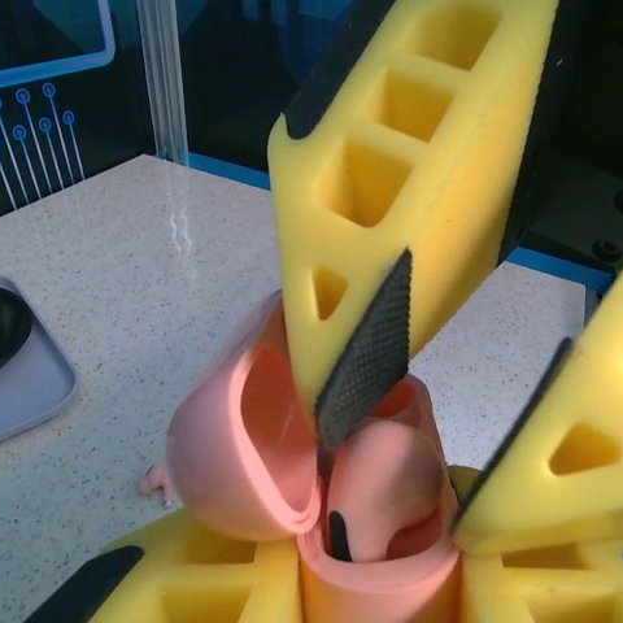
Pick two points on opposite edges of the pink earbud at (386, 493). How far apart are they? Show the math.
Real span ≈ 1.5 cm
Edge pixels: (329, 482), (437, 504)
Span in pixels = sqrt((437 - 329)^2 + (504 - 482)^2) = 110 px
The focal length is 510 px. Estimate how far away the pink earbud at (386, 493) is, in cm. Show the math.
Distance = focal length * real span / span in pixels = 510 * 1.5 / 110 = 7.0 cm
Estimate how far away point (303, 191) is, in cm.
6.3
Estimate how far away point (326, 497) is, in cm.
6.6
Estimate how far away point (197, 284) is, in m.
0.559
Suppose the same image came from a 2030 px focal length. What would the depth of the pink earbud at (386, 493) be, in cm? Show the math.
Distance = focal length * real span / span in pixels = 2030 * 1.5 / 110 = 27.7 cm
